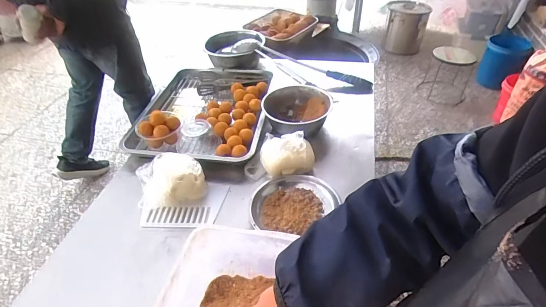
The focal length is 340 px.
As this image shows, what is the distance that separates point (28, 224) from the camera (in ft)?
5.905

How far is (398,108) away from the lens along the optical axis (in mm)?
2630

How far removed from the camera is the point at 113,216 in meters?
0.709

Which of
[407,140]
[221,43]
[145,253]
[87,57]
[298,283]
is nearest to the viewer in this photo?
[298,283]

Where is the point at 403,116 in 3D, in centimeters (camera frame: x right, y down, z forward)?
(95.9, -27.4, 252.9)

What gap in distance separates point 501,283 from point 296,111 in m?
0.853

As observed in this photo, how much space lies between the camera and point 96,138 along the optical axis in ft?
7.535

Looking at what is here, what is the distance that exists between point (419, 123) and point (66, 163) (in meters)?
2.262

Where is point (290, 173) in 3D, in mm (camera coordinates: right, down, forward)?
(39, 46, 776)

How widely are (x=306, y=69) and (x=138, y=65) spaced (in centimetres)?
94.3

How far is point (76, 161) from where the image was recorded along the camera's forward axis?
6.167 feet

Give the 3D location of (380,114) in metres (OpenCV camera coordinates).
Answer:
(0.791, -0.288, 2.523)

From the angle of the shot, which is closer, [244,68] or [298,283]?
[298,283]

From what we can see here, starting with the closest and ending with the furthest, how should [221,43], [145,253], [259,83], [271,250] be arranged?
[271,250]
[145,253]
[259,83]
[221,43]

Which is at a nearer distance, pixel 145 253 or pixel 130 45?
pixel 145 253

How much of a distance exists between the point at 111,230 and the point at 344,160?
0.544 m

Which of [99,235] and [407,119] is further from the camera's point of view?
[407,119]

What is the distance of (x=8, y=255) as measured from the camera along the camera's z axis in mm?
1662

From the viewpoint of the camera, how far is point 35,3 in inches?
51.25

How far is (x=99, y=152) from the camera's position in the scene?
219.2 cm

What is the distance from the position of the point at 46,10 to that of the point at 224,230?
1273mm

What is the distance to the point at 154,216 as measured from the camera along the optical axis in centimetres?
72.3

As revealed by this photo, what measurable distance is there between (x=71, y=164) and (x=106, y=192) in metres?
1.320
